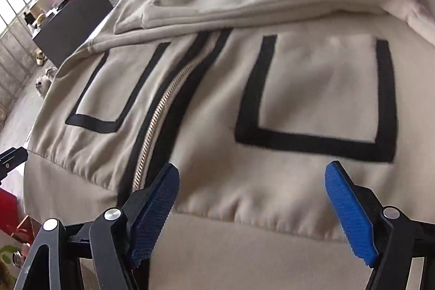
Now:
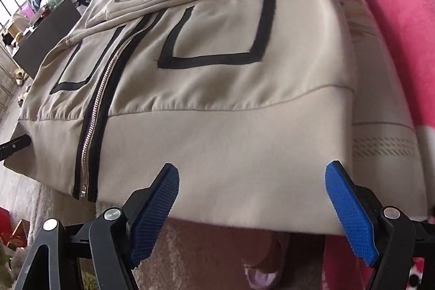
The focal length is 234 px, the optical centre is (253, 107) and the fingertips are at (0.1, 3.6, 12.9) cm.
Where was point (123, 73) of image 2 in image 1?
[179, 135]
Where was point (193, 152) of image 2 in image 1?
out of view
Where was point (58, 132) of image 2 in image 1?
[79, 195]
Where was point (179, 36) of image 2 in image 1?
[265, 90]
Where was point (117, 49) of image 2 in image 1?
[166, 87]
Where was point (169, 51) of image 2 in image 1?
[253, 115]
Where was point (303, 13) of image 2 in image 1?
[432, 86]
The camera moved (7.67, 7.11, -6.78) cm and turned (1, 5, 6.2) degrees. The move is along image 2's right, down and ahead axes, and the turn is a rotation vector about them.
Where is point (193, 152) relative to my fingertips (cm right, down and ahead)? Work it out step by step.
Same point in image 1: out of view, so can't triangulate
Depth ≈ 16.8 cm
Right of the camera ≈ -4.5 cm
Down from the camera ≈ 3.3 cm
From the fingertips = (right, down, depth) − fingertips = (-4.5, 3.3, 16.8) − (0.1, 3.6, 12.9) = (-4.6, -0.3, 3.9) cm
If I closed now, would that point be between the fingertips? no
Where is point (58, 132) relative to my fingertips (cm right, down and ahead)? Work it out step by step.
Same point in image 1: (79, 195)
Lens distortion: too large to triangulate
Depth ≈ 21.6 cm
Right of the camera ≈ -24.5 cm
Down from the camera ≈ 3.0 cm
From the fingertips = (right, down, depth) − fingertips = (-24.5, 3.0, 21.6) − (0.1, 3.6, 12.9) = (-24.6, -0.6, 8.7) cm
If I closed now, would that point be between the fingertips? no
